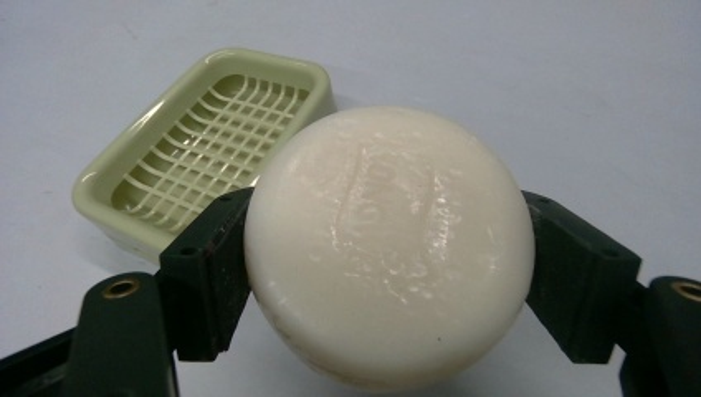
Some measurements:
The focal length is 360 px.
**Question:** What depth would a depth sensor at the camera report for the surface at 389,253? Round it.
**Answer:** 7cm.

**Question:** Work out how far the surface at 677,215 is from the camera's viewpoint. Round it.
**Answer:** 16cm.

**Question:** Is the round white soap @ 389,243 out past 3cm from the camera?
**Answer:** Yep.

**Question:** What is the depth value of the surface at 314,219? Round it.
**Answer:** 8cm.

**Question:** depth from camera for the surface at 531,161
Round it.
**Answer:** 18cm.

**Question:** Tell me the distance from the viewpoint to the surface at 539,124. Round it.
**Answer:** 19cm.

